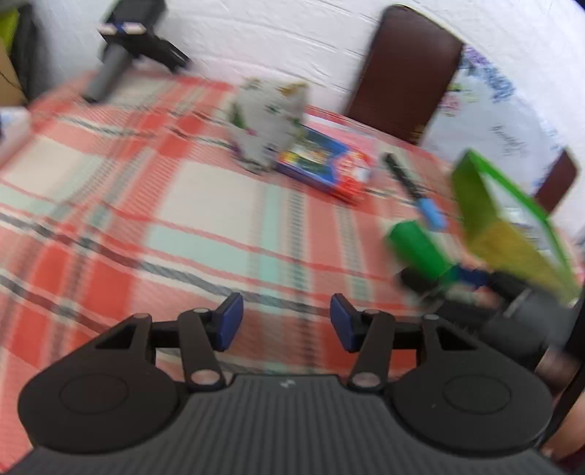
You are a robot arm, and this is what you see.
The estimated depth of the point at x=404, y=45 from the camera is 35 centimeters.
Of the two, the point at x=362, y=45 and the point at x=235, y=232, the farther is the point at x=362, y=45.
Comparing how far the point at x=173, y=281 and the point at x=287, y=460 are from the camera, the nearer is the point at x=287, y=460.
Seen from the camera, the point at x=231, y=244 lies at a depth of 19 centimeters.
The Euclidean distance from the point at x=404, y=45 to the point at x=173, y=281 measures 49 centimeters.
In this image, the depth of the point at x=93, y=224 is roughly 16 centimeters.
The 3D distance between the point at x=362, y=45 and the point at x=287, y=460 comes to 52 centimeters.
distance from the point at x=235, y=232 to the point at x=93, y=224 is roughly 11 centimeters
